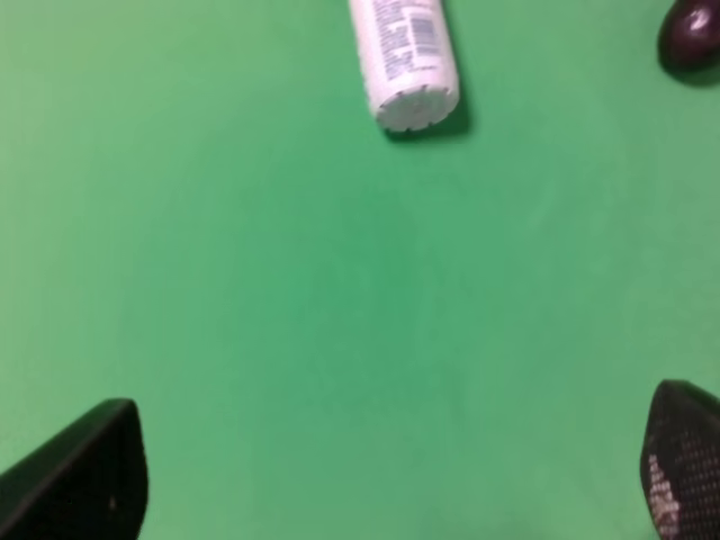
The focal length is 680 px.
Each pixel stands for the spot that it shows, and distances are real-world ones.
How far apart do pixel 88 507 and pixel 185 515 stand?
0.847ft

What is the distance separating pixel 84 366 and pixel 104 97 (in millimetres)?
140

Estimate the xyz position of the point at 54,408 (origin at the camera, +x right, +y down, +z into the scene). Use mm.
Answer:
(-146, 69, 332)

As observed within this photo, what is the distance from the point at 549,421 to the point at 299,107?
207 millimetres

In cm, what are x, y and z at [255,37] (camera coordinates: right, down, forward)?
(-5.6, -12.4, 37.4)

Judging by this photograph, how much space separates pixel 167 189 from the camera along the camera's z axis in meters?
0.355

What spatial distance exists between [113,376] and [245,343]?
65 millimetres

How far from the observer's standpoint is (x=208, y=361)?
0.339 meters

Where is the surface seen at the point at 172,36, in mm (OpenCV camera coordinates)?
(-100, -124, 372)

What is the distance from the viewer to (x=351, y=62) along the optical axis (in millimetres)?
373

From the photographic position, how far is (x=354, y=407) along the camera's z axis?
1.108 feet

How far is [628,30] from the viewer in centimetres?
38.4

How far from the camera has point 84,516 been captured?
85 mm

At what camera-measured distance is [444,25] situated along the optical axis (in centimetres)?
34.7

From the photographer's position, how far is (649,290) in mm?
355

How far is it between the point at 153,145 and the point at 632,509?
0.983 feet

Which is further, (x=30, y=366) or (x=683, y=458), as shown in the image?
(x=30, y=366)

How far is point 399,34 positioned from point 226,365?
0.182 meters

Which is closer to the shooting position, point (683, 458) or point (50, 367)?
point (683, 458)

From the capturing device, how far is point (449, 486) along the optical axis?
33.1 cm
